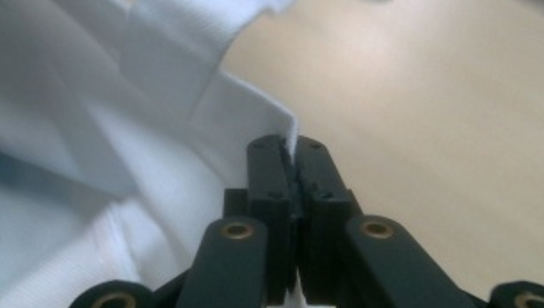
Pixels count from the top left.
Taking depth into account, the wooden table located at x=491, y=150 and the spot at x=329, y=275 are 7.6 in apart.
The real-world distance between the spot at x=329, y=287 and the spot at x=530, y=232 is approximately 7.0 in.
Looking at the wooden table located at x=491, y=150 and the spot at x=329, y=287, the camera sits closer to the spot at x=329, y=287.
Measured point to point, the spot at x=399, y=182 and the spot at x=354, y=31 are 4.3 in apart.
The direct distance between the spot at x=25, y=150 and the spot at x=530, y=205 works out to 10.0 in.
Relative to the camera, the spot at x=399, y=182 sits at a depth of 8.1 in.
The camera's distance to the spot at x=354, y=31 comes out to 10.1 in.
